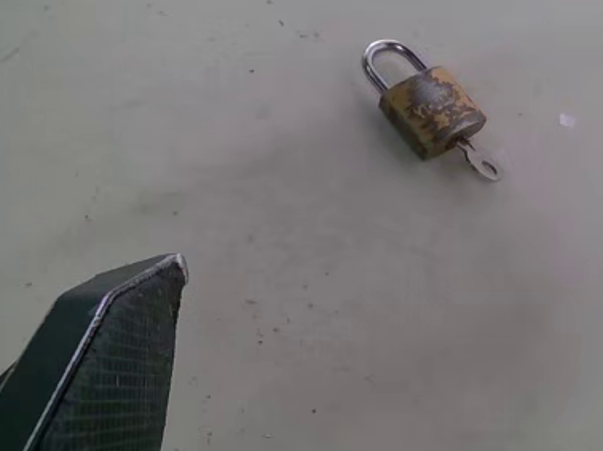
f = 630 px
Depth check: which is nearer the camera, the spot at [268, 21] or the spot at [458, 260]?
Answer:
spot at [458, 260]
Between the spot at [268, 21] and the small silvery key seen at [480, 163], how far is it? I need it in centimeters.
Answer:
9.0
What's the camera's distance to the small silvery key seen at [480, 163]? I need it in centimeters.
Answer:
19.1
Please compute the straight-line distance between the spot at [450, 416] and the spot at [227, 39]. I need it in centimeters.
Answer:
14.2
